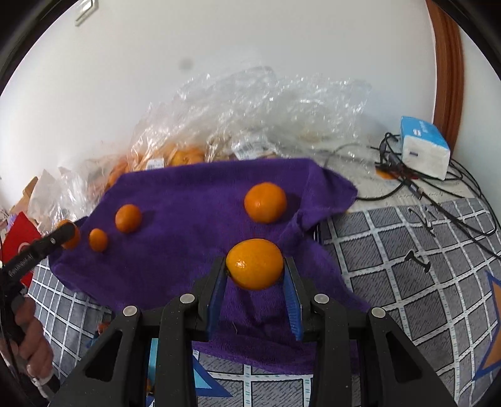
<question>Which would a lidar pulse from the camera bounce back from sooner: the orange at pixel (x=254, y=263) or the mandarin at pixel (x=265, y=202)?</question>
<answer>The orange.</answer>
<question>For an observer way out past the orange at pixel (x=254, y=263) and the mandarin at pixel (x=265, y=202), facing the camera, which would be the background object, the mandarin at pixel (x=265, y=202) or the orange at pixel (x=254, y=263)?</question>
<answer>The orange.</answer>
